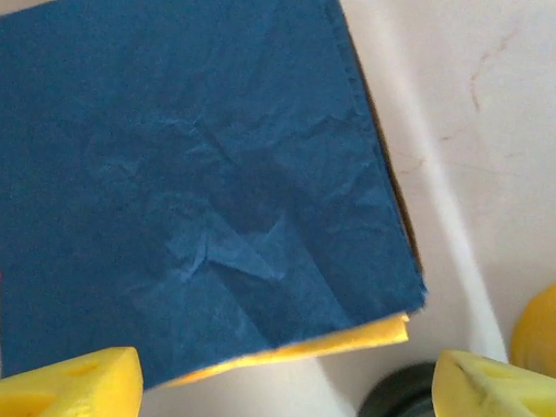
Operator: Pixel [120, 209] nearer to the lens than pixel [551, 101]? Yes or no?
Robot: Yes.
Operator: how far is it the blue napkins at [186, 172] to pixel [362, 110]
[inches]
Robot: 3.5 in.
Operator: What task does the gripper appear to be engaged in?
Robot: Possibly handling stacked napkins
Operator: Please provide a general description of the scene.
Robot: A dark blue, creased napkin lies on a pale surface with faint vein-like markings, and a yellow layer shows beneath its lower edge. Two yellow gripper fingers are visible at the bottom of the view. A dark rounded object and a yellow rounded object are partly visible toward the lower right.
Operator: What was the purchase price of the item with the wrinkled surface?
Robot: The photo does not show what it cost, so this cannot be determined.
